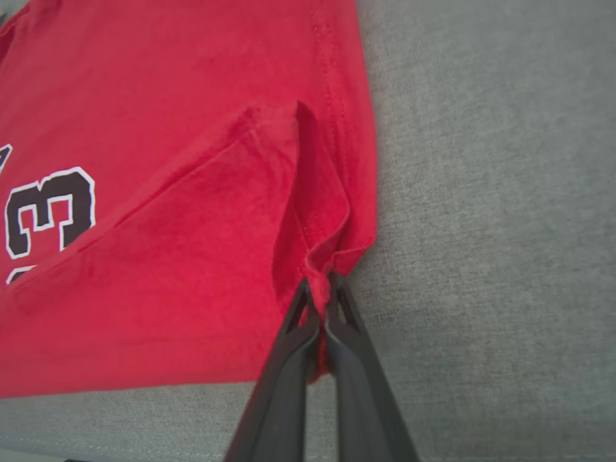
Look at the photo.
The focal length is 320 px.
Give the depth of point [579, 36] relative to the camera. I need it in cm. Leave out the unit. 9.8
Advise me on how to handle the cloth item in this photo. Grip it gently by an edge and lift it slowly so that it unfolds without snagging.
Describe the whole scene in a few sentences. A piece of red fabric with black and white markings lies partly folded on a plain grey surface. Dark gripper fingers reach in from the bottom edge and meet at a bunched-up part of the fabric.
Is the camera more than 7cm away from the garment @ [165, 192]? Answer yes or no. Yes
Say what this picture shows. The picture shows a gripper at a folded red garment with black and white markings on a grey surface.
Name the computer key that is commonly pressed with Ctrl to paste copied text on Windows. The V key
